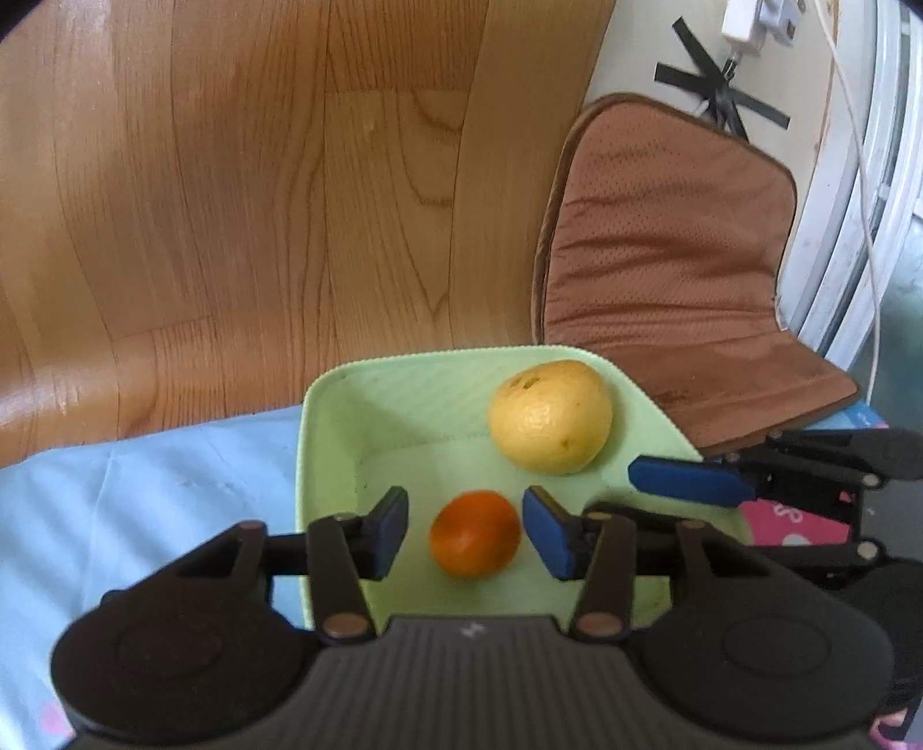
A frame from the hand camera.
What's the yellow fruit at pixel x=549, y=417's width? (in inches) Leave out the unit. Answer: 2.4
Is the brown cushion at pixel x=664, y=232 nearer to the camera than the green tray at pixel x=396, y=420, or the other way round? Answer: green tray
